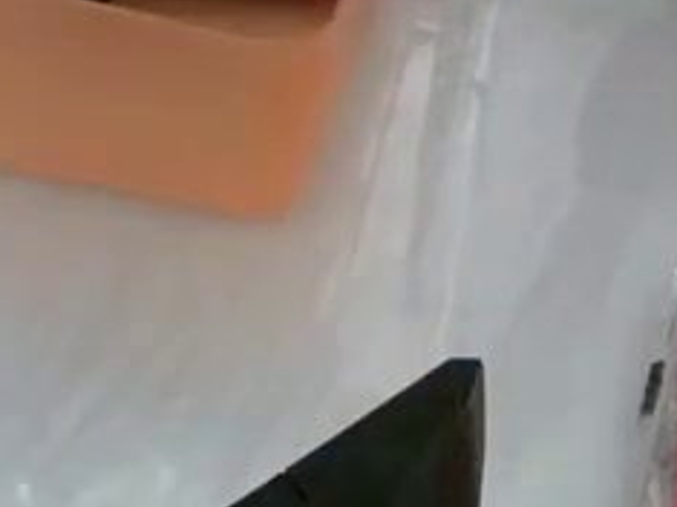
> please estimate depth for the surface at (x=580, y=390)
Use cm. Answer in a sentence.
The range from the camera to the surface at (x=580, y=390) is 25.4 centimeters.
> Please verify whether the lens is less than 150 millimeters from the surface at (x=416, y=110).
no
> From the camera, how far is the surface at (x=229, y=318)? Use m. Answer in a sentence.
Relative to the camera, the surface at (x=229, y=318) sits at a depth of 0.265 meters.
